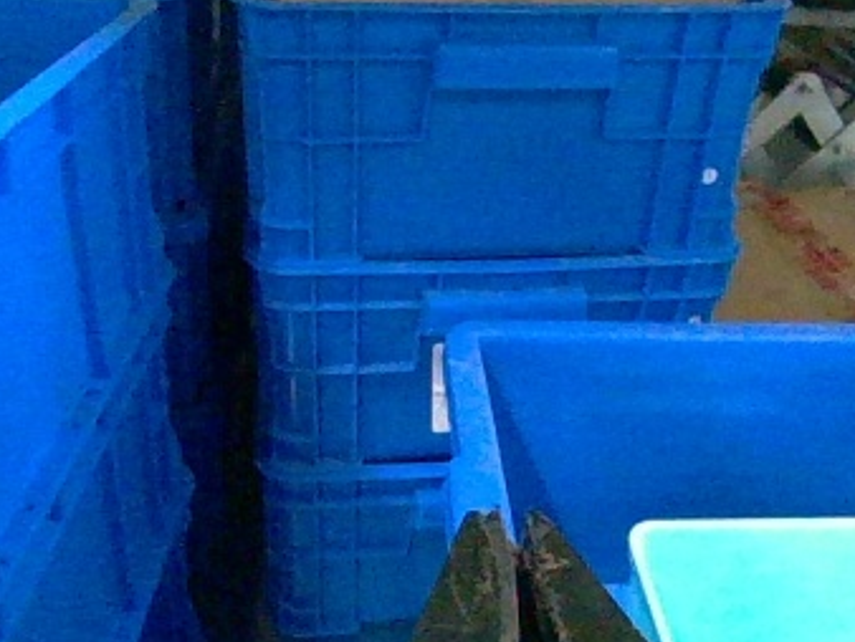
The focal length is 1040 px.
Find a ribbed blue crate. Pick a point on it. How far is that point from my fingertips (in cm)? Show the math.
Where the fingertips would meet: at (502, 558), depth ≈ 10.0 cm
Ribbed blue crate: at (421, 130), depth ≈ 58.9 cm
Forward = object depth − fingertip depth = 58.9 − 10.0 = 48.9 cm
Right of the fingertips ≈ -0.4 cm
Down from the fingertips ≈ -13.4 cm
Total distance = √(forward² + right² + down²) = √(48.9² + (-0.4)² + (-13.4)²) = 50.7 cm
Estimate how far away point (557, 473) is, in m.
0.553
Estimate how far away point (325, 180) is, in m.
0.598
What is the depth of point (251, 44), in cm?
55.6
